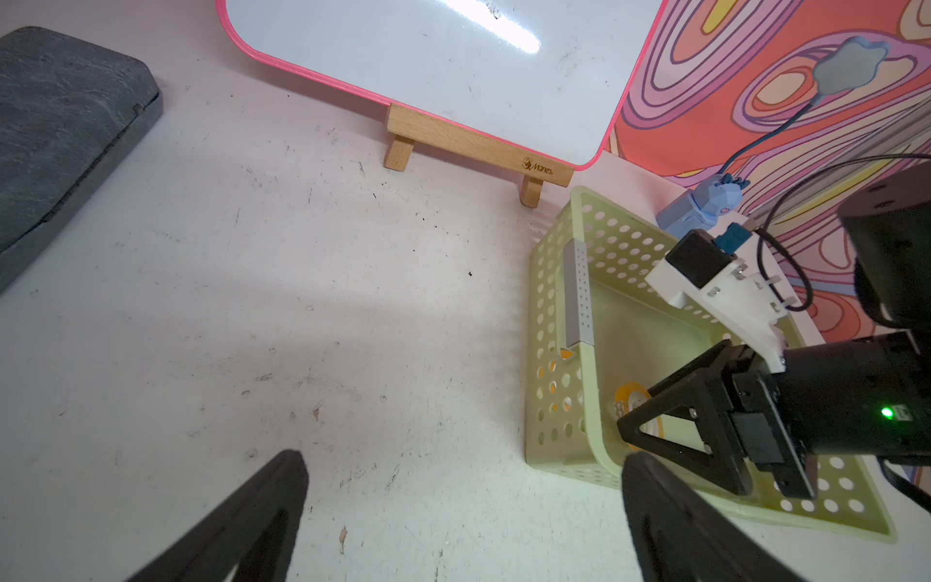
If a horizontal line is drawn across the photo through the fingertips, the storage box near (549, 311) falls above it.
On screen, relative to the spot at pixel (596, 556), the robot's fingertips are higher.
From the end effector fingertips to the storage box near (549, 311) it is 0.182 m.
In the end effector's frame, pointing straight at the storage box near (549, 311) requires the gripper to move down.
